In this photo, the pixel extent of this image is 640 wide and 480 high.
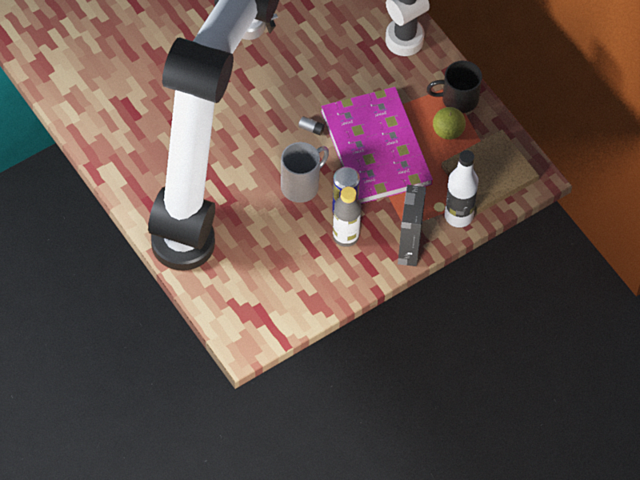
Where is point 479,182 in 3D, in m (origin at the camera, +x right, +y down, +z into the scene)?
(0.334, -0.120, 5.319)

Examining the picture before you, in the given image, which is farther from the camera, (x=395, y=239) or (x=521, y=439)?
(x=521, y=439)

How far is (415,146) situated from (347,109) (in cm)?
17.1

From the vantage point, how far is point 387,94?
17.806 feet

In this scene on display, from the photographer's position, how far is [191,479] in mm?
5812

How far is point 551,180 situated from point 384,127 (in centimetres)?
37.1

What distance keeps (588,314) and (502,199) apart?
817mm

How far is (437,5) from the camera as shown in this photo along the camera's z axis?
20.506ft

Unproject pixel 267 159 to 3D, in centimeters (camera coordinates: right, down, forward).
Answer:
(-11.1, -17.0, 536.3)

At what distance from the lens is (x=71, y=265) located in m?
6.09

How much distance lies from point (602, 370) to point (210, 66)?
157.0 centimetres

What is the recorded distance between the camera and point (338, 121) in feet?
17.68

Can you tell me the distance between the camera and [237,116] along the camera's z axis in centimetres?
541.6

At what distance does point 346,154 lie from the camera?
5349 millimetres

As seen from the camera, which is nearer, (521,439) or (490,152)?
(490,152)

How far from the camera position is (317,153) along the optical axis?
524.3 cm

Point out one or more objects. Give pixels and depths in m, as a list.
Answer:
- book [377,143]: 5.364 m
- bottle [462,192]: 5.169 m
